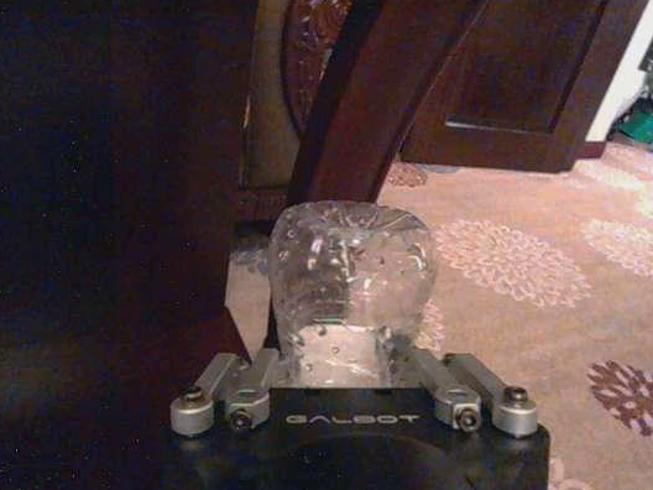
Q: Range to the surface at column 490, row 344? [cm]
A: Estimated at 103.7 centimeters.
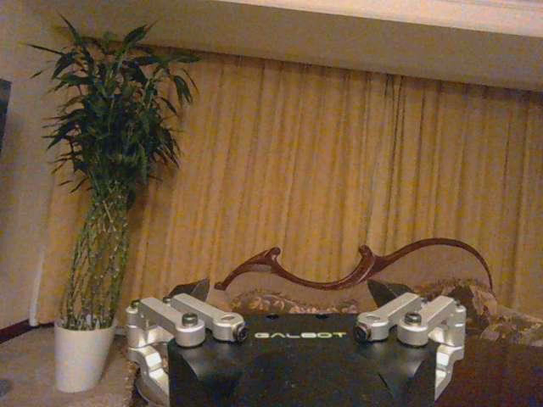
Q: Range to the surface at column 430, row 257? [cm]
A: Estimated at 203.6 centimeters.
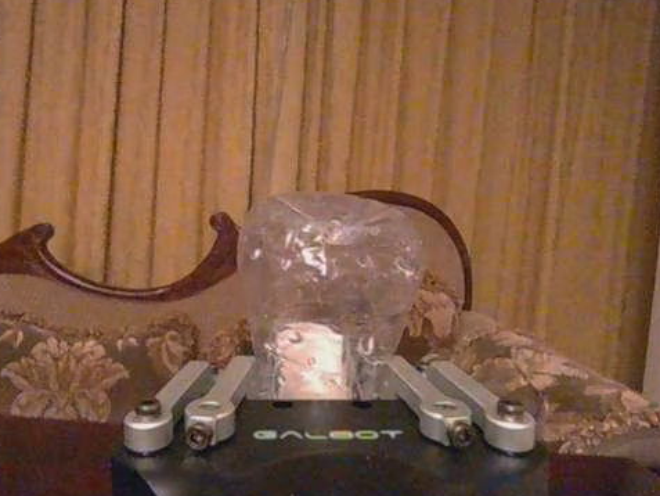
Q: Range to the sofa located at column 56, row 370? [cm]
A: Estimated at 136.2 centimeters.
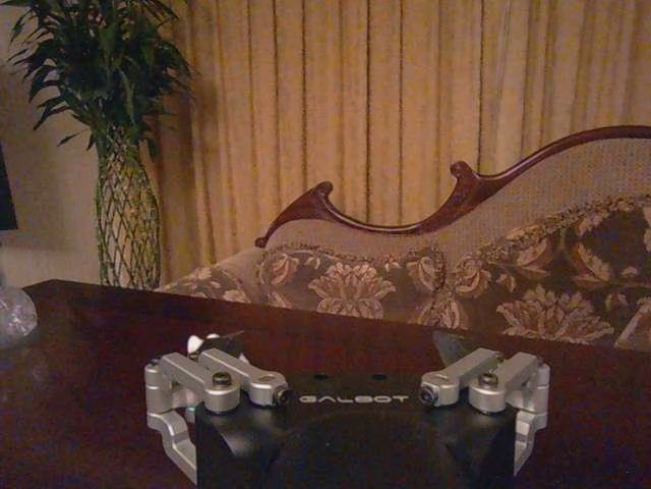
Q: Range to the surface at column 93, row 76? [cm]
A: Estimated at 174.3 centimeters.
